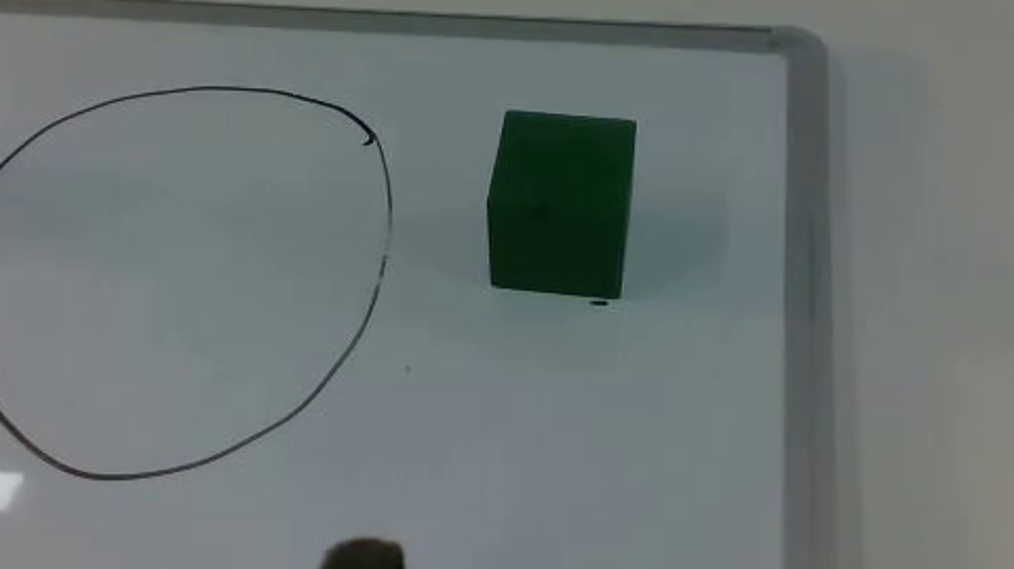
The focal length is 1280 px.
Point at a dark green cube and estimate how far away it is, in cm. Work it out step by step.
Pixel: (561, 203)
Edge pixels: (551, 294), (566, 115)
Apparent size = sqrt((566 - 551)**2 + (294 - 115)**2) = 180 px
Real size ~ 6.7 cm
Distance = focal length * real size / apparent size = 1280 * 6.7 / 180 = 47.6 cm
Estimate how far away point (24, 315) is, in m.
0.503
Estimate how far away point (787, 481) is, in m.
0.428
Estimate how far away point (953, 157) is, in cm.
52.6
